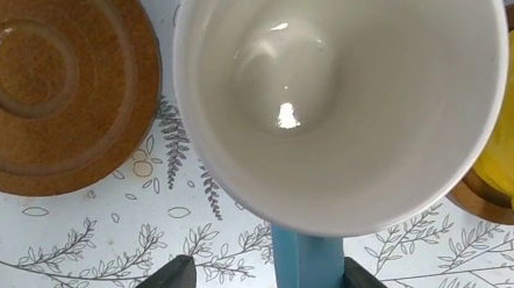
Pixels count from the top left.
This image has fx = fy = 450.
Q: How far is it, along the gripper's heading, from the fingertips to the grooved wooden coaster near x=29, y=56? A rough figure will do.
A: 91 mm
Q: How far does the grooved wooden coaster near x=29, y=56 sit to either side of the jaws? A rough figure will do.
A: 100 mm to the left
